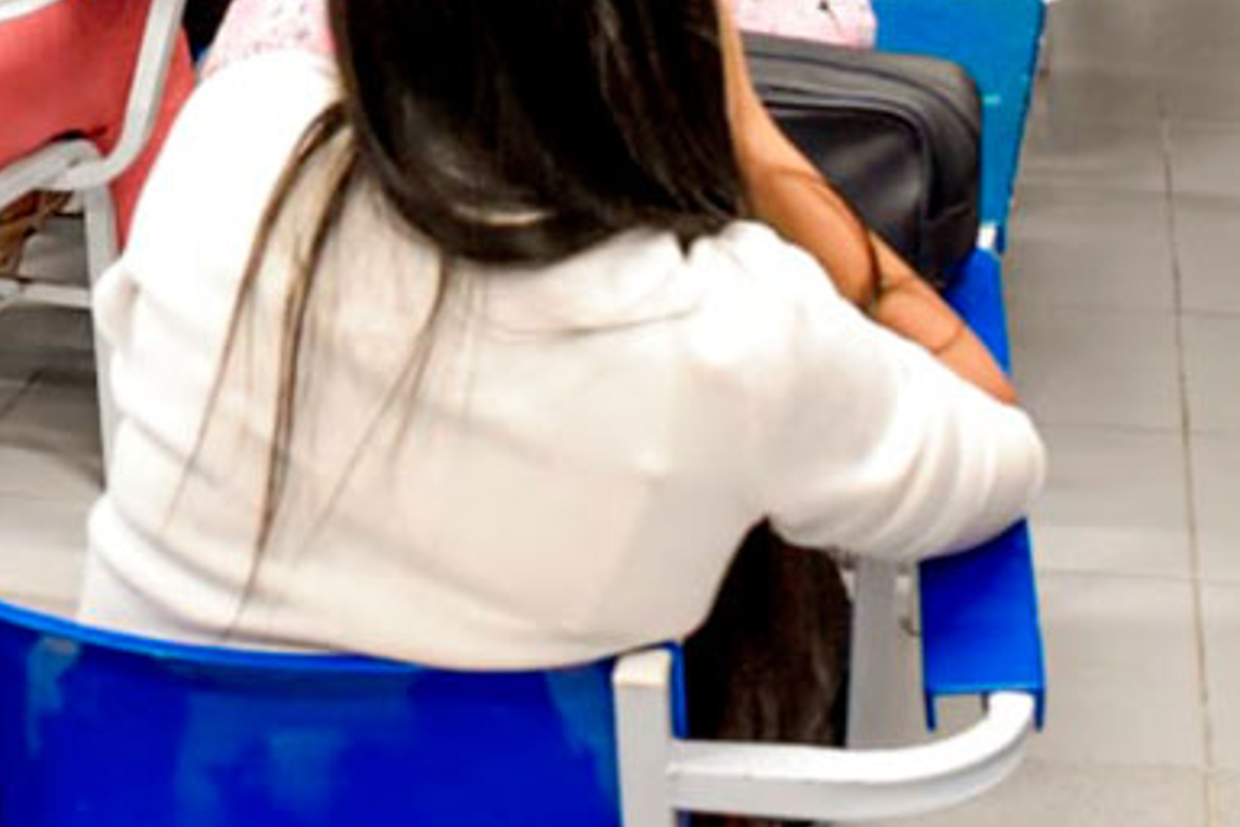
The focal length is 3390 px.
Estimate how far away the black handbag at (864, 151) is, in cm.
230.1
